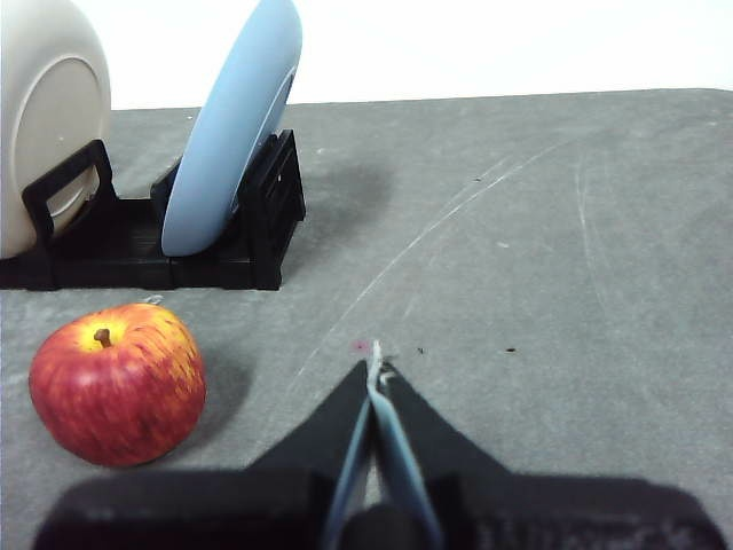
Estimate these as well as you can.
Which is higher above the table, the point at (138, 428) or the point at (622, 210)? point at (138, 428)
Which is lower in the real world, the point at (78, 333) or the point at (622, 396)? point at (622, 396)
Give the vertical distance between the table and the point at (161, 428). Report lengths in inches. 1.1
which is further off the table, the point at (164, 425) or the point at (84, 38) point at (84, 38)
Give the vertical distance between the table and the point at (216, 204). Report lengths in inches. 3.0
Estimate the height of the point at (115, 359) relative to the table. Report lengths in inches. 2.5
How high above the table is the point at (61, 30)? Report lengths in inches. 6.5
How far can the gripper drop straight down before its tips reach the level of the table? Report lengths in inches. 4.6
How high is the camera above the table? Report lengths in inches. 8.4
